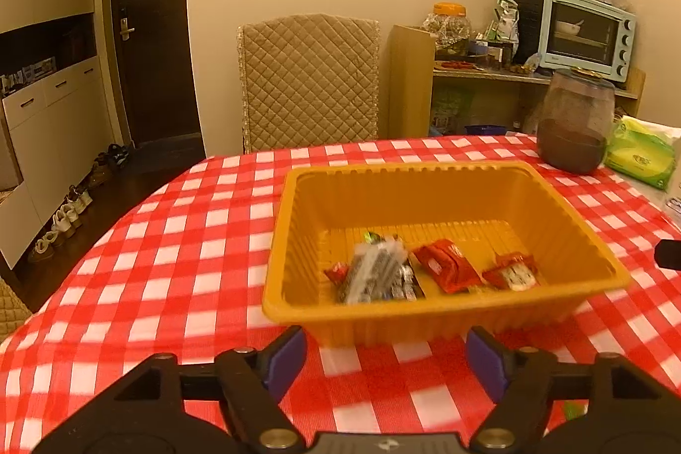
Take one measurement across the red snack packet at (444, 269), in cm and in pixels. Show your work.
Physical size ≈ 3.3 cm
Edge pixels: (433, 278), (463, 255)
Size in pixels = sqrt((463 - 433)^2 + (278 - 255)^2) = 38 px
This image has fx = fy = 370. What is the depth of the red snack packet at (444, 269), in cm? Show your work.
Depth = focal length * physical size / size in pixels = 370 * 3.3 / 38 = 32.1 cm
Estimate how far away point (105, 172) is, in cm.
204.8
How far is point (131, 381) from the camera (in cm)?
7.1
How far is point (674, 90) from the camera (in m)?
0.95
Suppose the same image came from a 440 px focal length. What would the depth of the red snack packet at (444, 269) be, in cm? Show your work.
Depth = focal length * physical size / size in pixels = 440 * 3.3 / 38 = 38.2 cm
